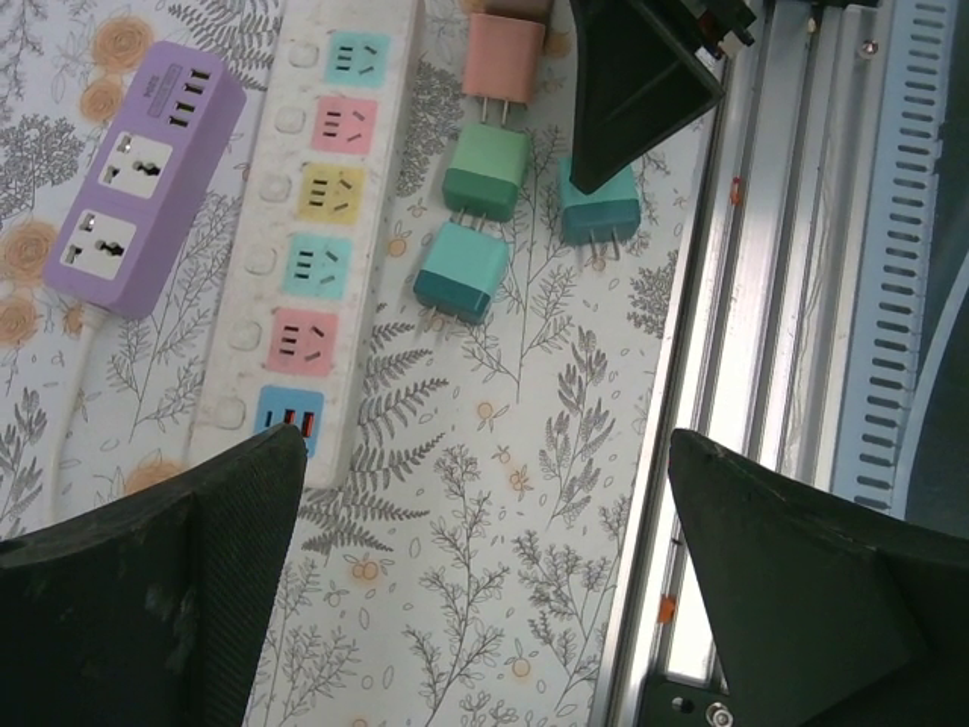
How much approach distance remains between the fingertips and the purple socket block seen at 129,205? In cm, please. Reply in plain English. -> Projected onto the approach axis, the distance from the fingertips to the purple socket block seen at 129,205 comes to 19 cm.
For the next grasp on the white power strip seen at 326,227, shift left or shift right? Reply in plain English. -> With respect to the fingers, the white power strip seen at 326,227 is located on the left.
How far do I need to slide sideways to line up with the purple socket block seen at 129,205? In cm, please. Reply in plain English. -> The sideways correction needed to align the end effector with the purple socket block seen at 129,205 is 20 cm left.
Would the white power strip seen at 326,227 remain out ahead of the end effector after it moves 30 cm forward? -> no
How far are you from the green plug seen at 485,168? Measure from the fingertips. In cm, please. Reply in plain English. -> The straight-line distance between the gripper tips and the green plug seen at 485,168 is 22 cm.
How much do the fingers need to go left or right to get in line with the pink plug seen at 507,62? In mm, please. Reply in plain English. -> The arm's lateral step to align the jaws with the pink plug seen at 507,62 is 12 mm right.
